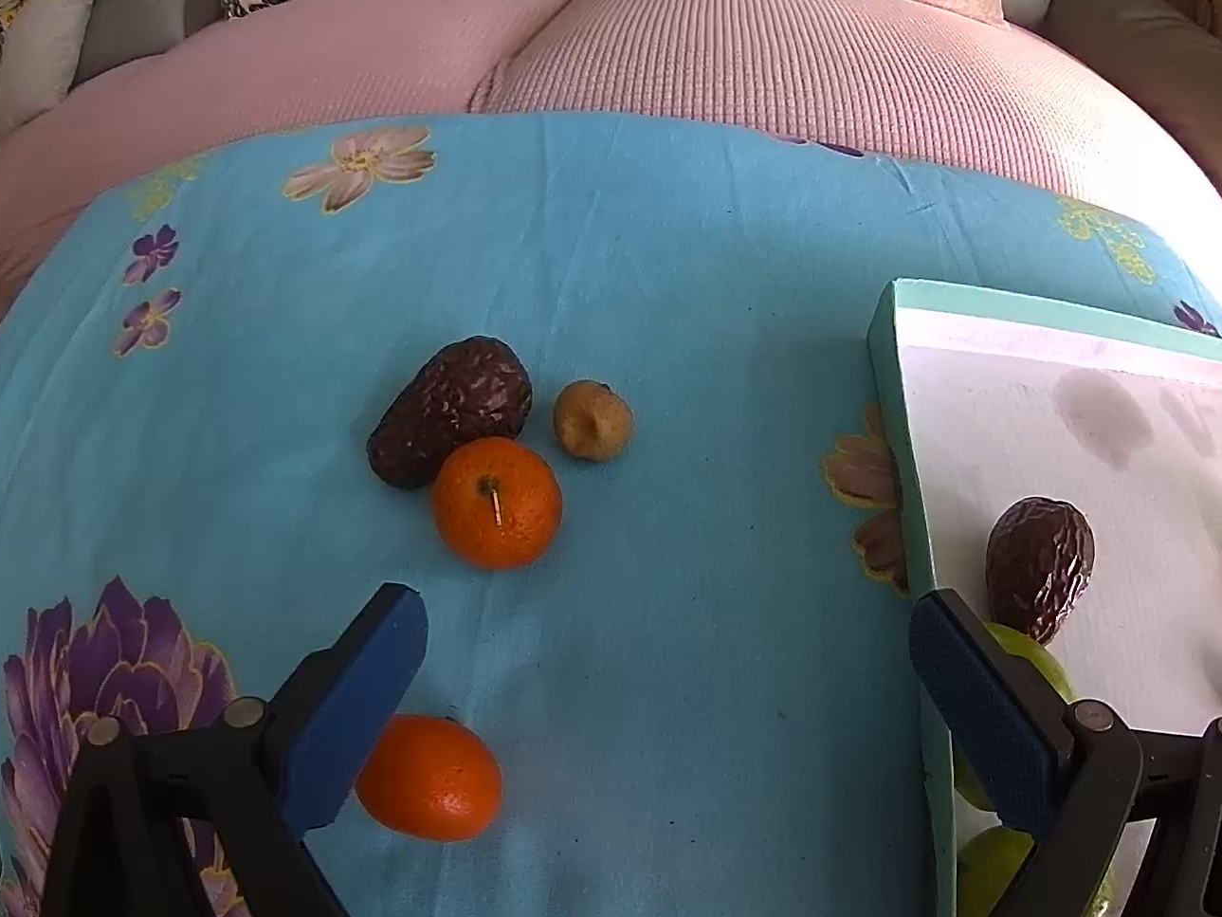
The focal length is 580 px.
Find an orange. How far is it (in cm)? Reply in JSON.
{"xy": [498, 504], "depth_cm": 14.0}
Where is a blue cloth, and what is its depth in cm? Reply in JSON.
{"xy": [191, 475], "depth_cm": 16.1}
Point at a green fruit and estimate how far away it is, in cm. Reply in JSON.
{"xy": [993, 860], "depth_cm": 9.0}
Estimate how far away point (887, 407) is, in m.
0.18
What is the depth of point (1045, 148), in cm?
34.0
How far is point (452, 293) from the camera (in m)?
0.21
